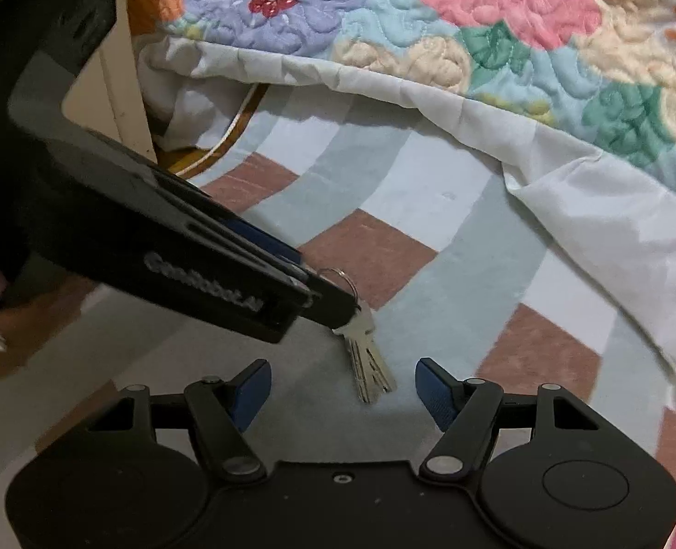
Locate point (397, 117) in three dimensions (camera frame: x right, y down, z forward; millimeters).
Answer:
(48, -129, 256)

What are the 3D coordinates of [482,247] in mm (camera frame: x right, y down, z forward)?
(100, -19, 222)

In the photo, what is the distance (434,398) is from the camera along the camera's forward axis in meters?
0.108

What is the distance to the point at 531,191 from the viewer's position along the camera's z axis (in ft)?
0.661

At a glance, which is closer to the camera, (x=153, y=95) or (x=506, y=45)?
(x=506, y=45)

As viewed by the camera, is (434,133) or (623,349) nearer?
(623,349)

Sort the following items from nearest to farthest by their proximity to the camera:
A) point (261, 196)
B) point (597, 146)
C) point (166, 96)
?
point (597, 146)
point (261, 196)
point (166, 96)

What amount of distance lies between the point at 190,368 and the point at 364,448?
0.097 metres

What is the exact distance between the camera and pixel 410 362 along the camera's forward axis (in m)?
0.169

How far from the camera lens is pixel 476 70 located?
0.630ft

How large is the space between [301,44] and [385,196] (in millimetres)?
144

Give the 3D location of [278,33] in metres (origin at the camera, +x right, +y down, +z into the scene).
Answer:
(-0.050, -0.200, 0.231)

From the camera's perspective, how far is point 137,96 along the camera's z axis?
25.9 centimetres

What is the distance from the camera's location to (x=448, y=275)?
21.0 centimetres

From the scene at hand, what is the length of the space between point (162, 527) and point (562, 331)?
0.717ft

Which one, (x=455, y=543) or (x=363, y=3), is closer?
(x=455, y=543)

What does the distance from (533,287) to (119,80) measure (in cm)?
38.5

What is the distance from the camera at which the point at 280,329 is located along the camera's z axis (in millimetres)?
100

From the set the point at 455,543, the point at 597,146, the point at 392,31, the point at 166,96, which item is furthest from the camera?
the point at 166,96

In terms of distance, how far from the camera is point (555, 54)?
0.509 ft

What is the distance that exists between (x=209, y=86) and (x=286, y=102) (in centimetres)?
9.6

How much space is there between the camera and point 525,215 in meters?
0.219

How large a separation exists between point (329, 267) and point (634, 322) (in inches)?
8.63
